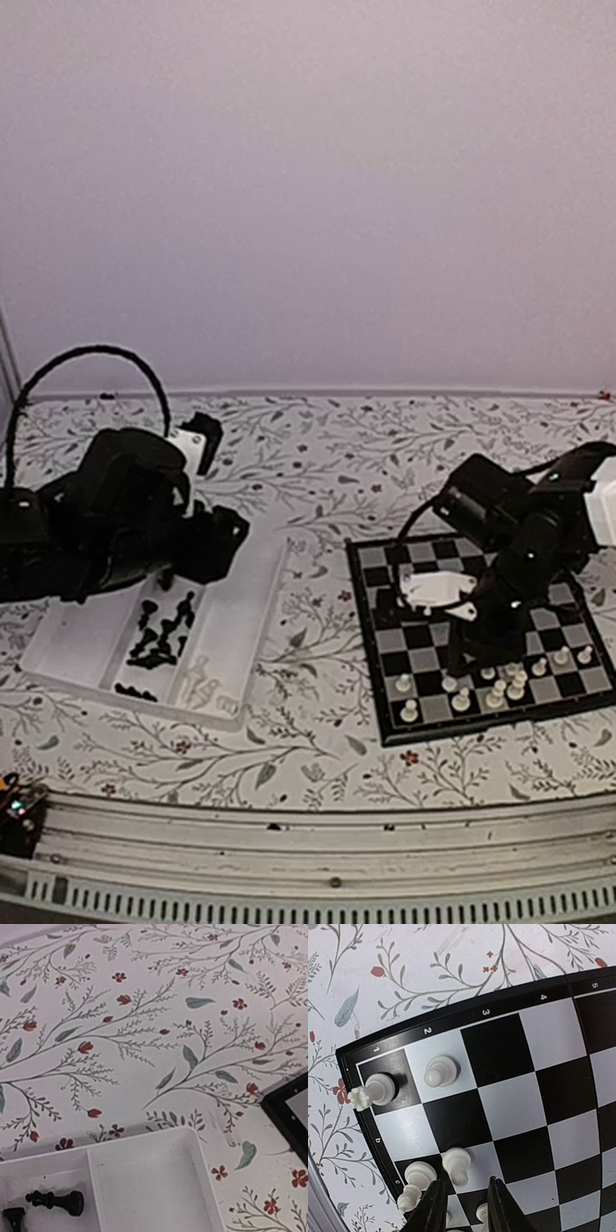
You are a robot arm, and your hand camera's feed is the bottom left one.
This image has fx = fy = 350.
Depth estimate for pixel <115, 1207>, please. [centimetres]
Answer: Pixel <115, 1207> sits about 25.7cm away.
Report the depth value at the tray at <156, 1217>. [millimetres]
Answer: Estimated at 251mm.
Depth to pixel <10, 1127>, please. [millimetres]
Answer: 299mm from the camera.
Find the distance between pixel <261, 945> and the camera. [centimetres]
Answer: Estimated at 44.2cm.
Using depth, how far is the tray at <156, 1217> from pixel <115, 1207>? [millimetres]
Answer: That's roughly 32mm.
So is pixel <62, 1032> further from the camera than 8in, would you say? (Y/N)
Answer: Y.
